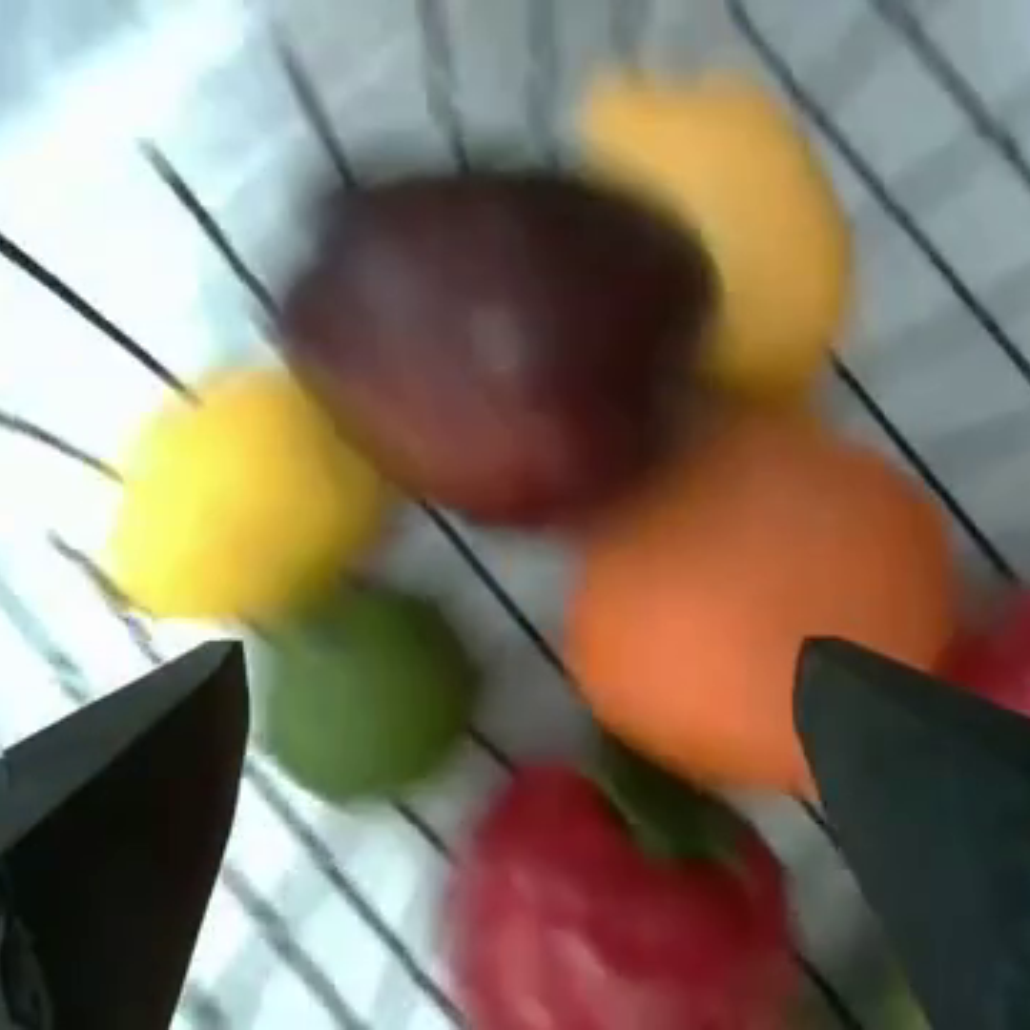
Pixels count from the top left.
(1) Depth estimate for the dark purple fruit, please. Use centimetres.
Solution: 15.4 cm.
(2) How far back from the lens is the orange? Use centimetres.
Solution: 17.8 cm.
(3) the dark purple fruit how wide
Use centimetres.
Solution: 7.4 cm.
